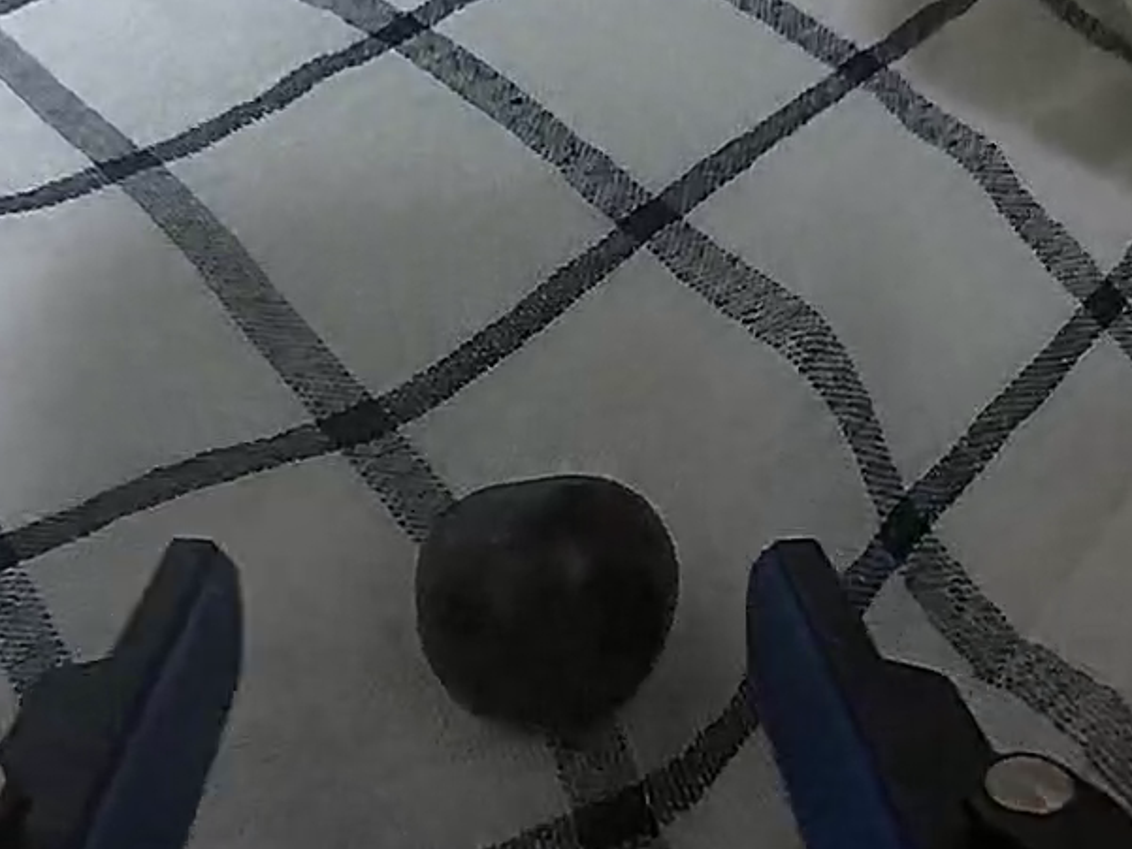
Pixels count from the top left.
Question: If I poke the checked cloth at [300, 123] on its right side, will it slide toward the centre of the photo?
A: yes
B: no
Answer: B

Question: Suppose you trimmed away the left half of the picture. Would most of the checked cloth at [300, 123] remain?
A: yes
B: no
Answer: B

